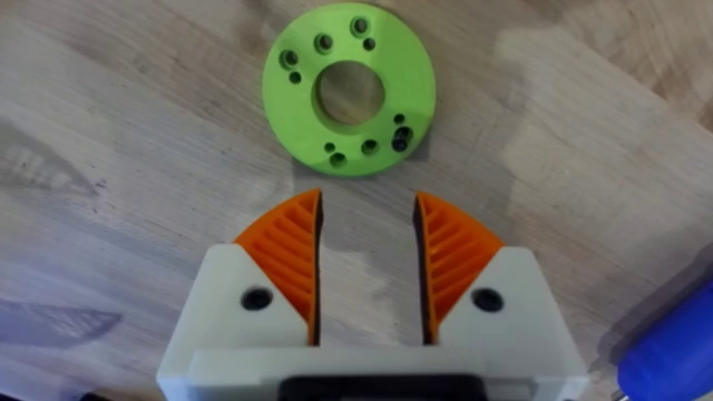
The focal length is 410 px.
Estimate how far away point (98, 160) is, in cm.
25.2
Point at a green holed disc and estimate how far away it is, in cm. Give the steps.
Pixel: (348, 31)
Endpoints: (263, 89), (435, 89)
Size in the image = 435 - 263 = 172 px
Actual size: about 8.9 cm
Distance = focal length * actual size / size in the image = 410 * 8.9 / 172 = 21.2 cm
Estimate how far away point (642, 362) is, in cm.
28.0
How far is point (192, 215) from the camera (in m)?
0.268
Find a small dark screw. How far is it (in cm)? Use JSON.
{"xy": [256, 301], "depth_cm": 14.2}
